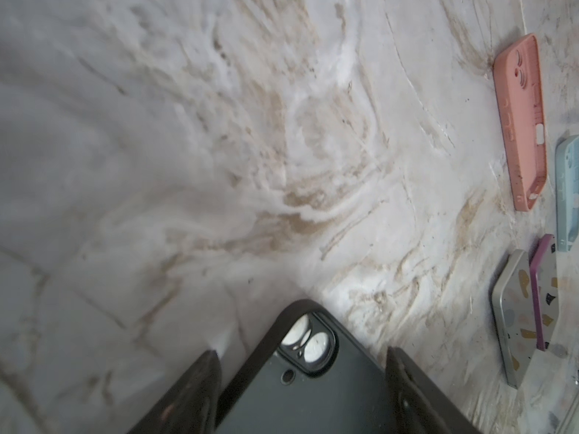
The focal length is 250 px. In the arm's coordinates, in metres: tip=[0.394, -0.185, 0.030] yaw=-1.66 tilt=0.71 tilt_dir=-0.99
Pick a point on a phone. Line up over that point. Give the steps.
Phone: at (308, 383)
Where the gripper would land: (279, 348)
Gap right in the picture ≈ 0.017 m
Gap up in the picture ≈ -0.022 m
Picture right, in the arm's axes = (cos(yaw), sin(yaw)) = (cos(-1.66), sin(-1.66)) = (-0.089, -0.996)
Picture up, in the arm's axes = (-sin(yaw), cos(yaw)) = (0.996, -0.089)
Move = gap right × picture right + gap up × picture up = 0.017 × (-0.089, -0.996) + (-0.022) × (0.996, -0.089) = (-0.023, -0.015) m
New position = tip + move = (0.394, -0.185) + (-0.023, -0.015) = (0.371, -0.200) m
Length of the move = √((-0.023)² + (-0.015)²) = 0.027 m
Lined up before moving (within 0.02 m)? 0.027 ≥ 0.02, so no
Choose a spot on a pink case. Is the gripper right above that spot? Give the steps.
Pink case: at (517, 71)
Where the gripper would land: (279, 348)
Gap right in the picture ≈ 0.253 m
Gap up in the picture ≈ 0.177 m
Picture right, in the arm's axes = (cos(yaw), sin(yaw)) = (cos(-1.66), sin(-1.66)) = (-0.089, -0.996)
Picture up, in the arm's axes = (-sin(yaw), cos(yaw)) = (0.996, -0.089)
Move = gap right × picture right + gap up × picture up = 0.253 × (-0.089, -0.996) + 0.177 × (0.996, -0.089) = (0.154, -0.268) m
New position = tip + move = (0.394, -0.185) + (0.154, -0.268) = (0.548, -0.453) m
Length of the move = √(0.154² + (-0.268)²) = 0.309 m
Lined up (within 0.02 m)? 0.309 ≥ 0.02, so no
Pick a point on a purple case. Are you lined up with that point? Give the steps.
Purple case: at (544, 280)
Where the gripper would land: (279, 348)
Gap right in the picture ≈ 0.366 m
Gap up in the picture ≈ -0.025 m, ignoring height (the point only appears above the landing spot because of the viewpoint)
Picture right, in the arm's axes = (cos(yaw), sin(yaw)) = (cos(-1.66), sin(-1.66)) = (-0.089, -0.996)
Picture up, in the arm's axes = (-sin(yaw), cos(yaw)) = (0.996, -0.089)
Move = gap right × picture right + gap up × picture up = 0.366 × (-0.089, -0.996) + (-0.025) × (0.996, -0.089) = (-0.057, -0.362) m
New position = tip + move = (0.394, -0.185) + (-0.057, -0.362) = (0.337, -0.547) m
Length of the move = √((-0.057)² + (-0.362)²) = 0.366 m
Lined up (within 0.02 m)? 0.366 ≥ 0.02, so no
